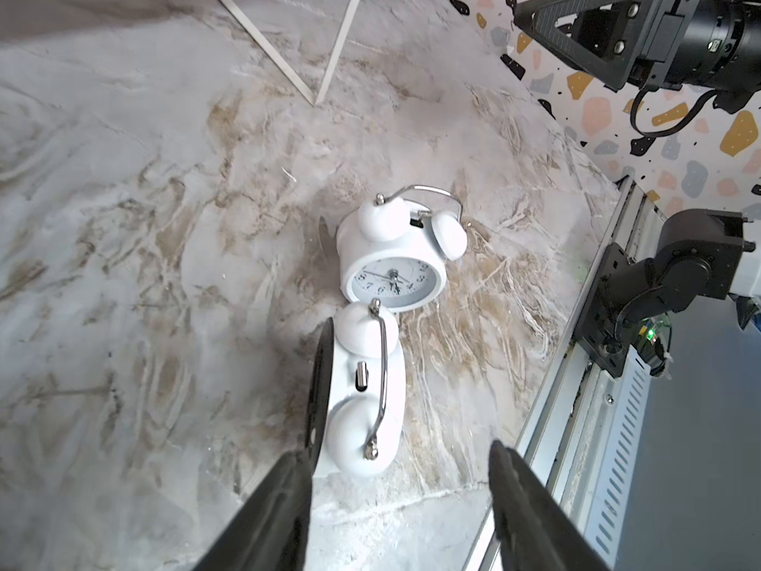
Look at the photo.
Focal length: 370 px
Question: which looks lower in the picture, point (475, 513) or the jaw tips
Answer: point (475, 513)

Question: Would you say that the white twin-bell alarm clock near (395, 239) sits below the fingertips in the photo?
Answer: no

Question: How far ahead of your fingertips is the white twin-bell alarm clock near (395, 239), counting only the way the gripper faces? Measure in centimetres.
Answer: approx. 16.6 centimetres

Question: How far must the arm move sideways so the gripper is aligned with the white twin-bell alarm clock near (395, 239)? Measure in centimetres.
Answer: 0.5 centimetres left

